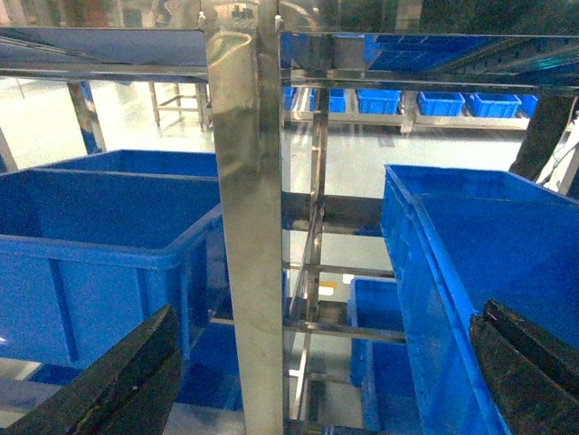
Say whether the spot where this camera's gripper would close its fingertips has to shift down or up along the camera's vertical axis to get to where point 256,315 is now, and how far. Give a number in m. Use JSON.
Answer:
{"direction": "down", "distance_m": 0.041}

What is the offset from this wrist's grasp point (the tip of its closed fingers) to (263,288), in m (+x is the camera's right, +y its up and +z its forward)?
(-0.032, -0.019, 0.150)

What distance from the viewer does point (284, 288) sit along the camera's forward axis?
0.278 metres

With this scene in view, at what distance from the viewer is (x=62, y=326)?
1.329 ft

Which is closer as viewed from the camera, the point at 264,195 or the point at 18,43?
the point at 264,195

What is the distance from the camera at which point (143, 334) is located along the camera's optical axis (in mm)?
83

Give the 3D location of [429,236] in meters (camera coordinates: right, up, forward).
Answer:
(0.158, -0.011, 0.439)

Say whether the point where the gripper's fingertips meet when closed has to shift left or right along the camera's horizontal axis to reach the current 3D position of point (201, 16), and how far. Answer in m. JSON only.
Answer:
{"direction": "left", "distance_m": 0.053}

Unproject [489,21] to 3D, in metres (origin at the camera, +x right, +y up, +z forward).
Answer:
(0.084, 0.091, 0.160)

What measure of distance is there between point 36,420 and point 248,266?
18.1cm

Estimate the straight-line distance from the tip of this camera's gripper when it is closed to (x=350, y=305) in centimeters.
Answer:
104.3

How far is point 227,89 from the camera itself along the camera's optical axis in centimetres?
18.3

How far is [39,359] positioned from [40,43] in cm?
35.6

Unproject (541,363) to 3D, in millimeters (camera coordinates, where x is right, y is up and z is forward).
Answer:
(52, -29, 78)

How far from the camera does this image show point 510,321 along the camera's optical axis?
0.285 feet

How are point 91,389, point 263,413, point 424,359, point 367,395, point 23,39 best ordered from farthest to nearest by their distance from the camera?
point 367,395 → point 424,359 → point 263,413 → point 23,39 → point 91,389

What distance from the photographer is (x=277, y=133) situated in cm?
19.4

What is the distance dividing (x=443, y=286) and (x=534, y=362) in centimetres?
29.7

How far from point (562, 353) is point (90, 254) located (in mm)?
384

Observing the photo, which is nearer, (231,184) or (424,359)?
(231,184)

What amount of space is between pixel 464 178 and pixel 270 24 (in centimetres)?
92.5

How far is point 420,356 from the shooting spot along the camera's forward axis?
0.442 metres

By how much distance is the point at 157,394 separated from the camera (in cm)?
8.7

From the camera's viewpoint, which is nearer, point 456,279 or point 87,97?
point 456,279

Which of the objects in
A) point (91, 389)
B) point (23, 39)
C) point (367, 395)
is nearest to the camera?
point (91, 389)

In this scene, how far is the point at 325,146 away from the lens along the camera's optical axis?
944mm
